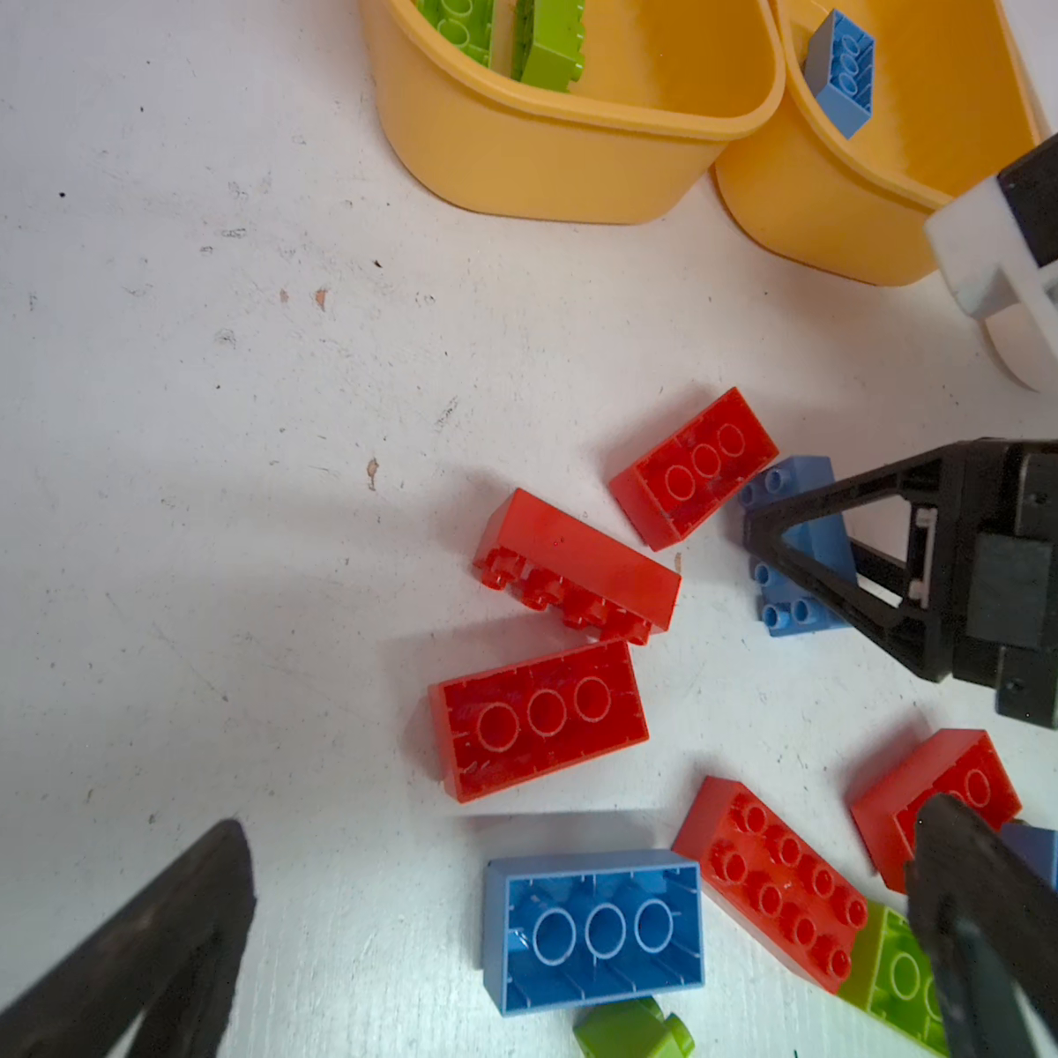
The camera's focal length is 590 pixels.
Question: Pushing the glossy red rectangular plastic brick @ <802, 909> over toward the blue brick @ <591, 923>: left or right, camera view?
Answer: left

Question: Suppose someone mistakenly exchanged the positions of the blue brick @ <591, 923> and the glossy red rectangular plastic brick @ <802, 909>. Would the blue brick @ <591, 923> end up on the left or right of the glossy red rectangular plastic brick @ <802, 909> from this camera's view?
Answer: right

